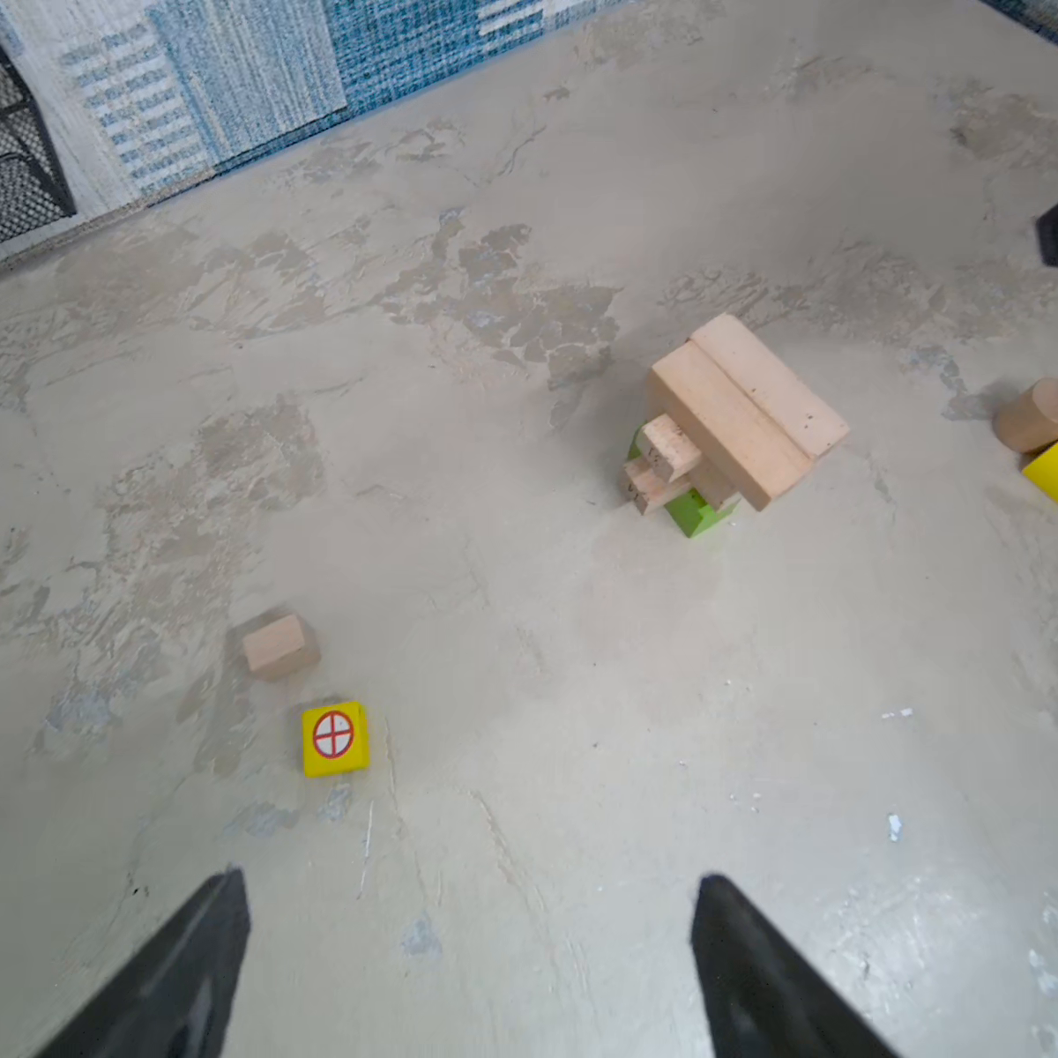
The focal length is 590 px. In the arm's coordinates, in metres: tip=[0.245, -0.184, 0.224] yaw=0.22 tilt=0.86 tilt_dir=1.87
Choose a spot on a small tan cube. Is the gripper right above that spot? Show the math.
Small tan cube: pixel (281, 648)
Where the gripper would land: (500, 798)
Error right in the image ~ -0.109 m
Error up in the image ~ 0.066 m
Image right, in the arm's axes = (cos(yaw), sin(yaw)) = (cos(0.22), sin(0.22)) = (0.976, 0.218)
Image up, in the arm's axes = (-sin(yaw), cos(yaw)) = (-0.218, 0.976)
Move = error right * image right + error up * image up = -0.109 * (0.976, 0.218) + 0.066 * (-0.218, 0.976) = (-0.121, 0.041) m
Target = tip + move = (0.245, -0.184) + (-0.121, 0.041) = (0.124, -0.143) m
Distance to move = sqrt((-0.121)**2 + 0.041**2) = 0.128 m
Lined up (within 0.02 m)? 0.128 >= 0.02, so no
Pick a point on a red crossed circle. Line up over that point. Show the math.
Red crossed circle: pixel (334, 739)
Where the gripper would land: (500, 798)
Error right in the image ~ -0.080 m
Error up in the image ~ 0.026 m
Image right, in the arm's axes = (cos(yaw), sin(yaw)) = (cos(0.22), sin(0.22)) = (0.976, 0.218)
Image up, in the arm's axes = (-sin(yaw), cos(yaw)) = (-0.218, 0.976)
Move = error right * image right + error up * image up = -0.080 * (0.976, 0.218) + 0.026 * (-0.218, 0.976) = (-0.084, 0.008) m
Target = tip + move = (0.245, -0.184) + (-0.084, 0.008) = (0.161, -0.176) m
Distance to move = sqrt((-0.084)**2 + 0.008**2) = 0.084 m
Lined up before the move (within 0.02 m)? 0.084 >= 0.02, so no
